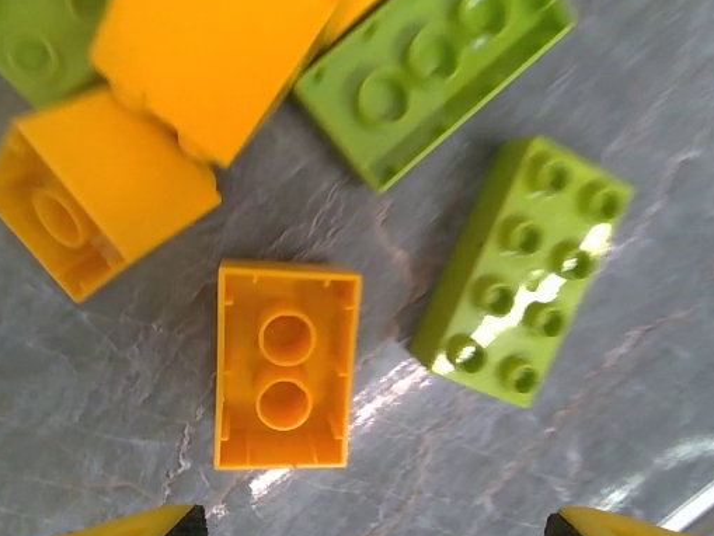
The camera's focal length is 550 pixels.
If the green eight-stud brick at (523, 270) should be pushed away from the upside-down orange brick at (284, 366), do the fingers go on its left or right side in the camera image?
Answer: left
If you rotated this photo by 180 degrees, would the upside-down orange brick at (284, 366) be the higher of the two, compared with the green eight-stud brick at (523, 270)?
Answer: yes
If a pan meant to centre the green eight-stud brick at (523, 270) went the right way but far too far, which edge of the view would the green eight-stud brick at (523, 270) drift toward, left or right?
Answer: left
